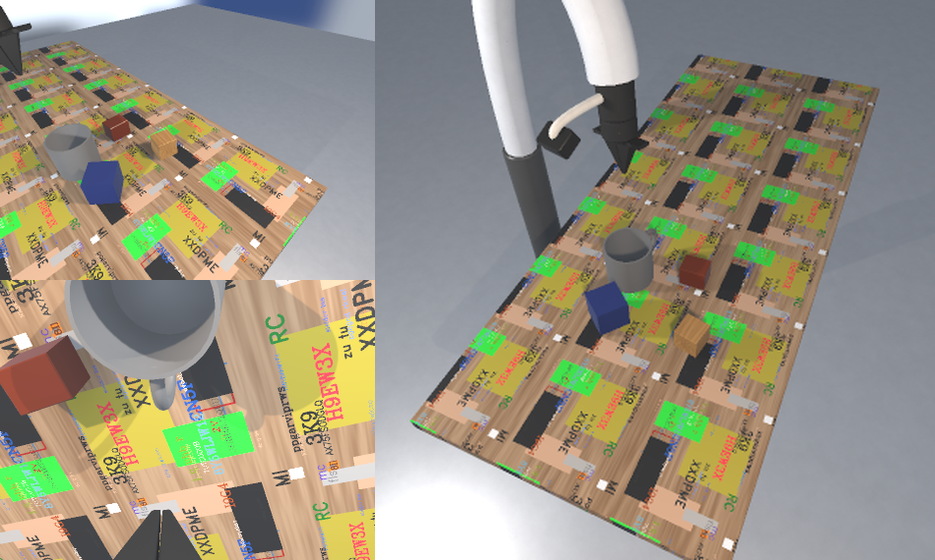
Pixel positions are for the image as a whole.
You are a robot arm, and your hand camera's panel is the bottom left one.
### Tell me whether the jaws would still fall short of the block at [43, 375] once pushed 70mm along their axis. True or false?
True

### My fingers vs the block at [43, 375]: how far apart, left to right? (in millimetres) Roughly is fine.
left by 97

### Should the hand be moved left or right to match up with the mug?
left

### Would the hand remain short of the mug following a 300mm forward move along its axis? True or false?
False

